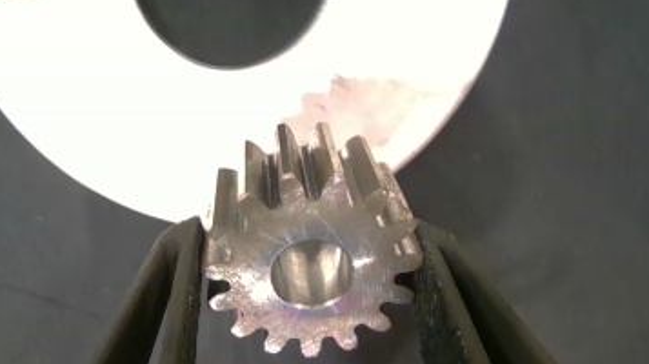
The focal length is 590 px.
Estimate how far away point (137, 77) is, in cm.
15.3
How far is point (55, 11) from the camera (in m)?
0.145
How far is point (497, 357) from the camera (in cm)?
9.2
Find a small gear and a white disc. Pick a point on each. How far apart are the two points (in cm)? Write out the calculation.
Small gear: at (308, 268), depth: about 11.7 cm
White disc: at (37, 95), depth: about 15.4 cm
Difference in the image plane: about 8.1 cm
Depth difference = 15.4 - 11.7 = 3.7 cm
Distance = sqrt(difference in the image plane^2 + depth difference^2) = sqrt(8.1^2 + 3.7^2) = 8.9 cm
